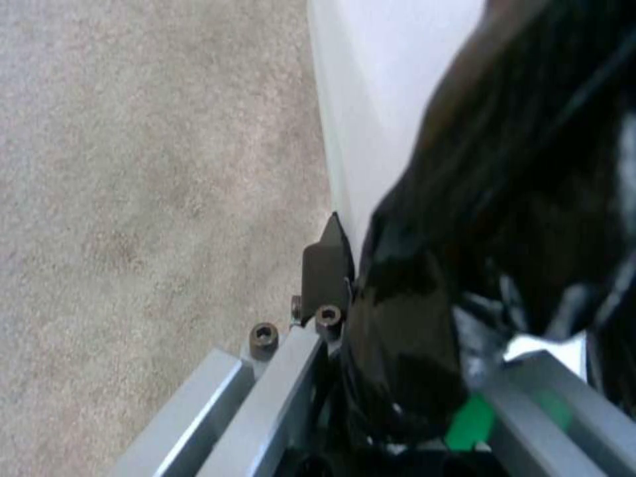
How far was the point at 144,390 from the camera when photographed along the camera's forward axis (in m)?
0.314

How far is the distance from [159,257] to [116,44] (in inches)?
6.07

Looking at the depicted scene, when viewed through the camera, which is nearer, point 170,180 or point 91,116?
point 91,116

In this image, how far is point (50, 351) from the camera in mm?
269

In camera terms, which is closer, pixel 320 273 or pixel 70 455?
pixel 320 273

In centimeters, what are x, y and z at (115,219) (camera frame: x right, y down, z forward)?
(-18.7, -1.4, 29.7)

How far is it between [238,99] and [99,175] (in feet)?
0.511

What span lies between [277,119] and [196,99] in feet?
0.337

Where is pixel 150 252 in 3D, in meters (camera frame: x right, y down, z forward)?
(-0.164, 0.009, 0.316)

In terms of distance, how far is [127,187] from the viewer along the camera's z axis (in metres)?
0.303

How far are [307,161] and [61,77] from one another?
0.864 feet

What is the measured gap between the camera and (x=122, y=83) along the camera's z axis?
0.980 feet

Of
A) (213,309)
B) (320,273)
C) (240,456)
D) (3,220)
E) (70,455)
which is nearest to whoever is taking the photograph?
(240,456)

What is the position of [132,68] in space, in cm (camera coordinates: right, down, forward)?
(-17.6, -12.2, 30.4)

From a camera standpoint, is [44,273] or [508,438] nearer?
[508,438]

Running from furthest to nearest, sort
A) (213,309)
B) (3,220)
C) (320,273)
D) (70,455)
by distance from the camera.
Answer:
1. (213,309)
2. (70,455)
3. (3,220)
4. (320,273)

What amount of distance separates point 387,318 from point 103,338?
31.2 cm

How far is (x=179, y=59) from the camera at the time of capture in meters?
0.330

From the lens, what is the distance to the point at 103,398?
29.3 centimetres

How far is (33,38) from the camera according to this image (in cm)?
26.0

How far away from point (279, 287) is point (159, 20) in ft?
0.833

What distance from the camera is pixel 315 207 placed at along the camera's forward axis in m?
0.447

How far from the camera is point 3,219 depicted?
0.250 meters
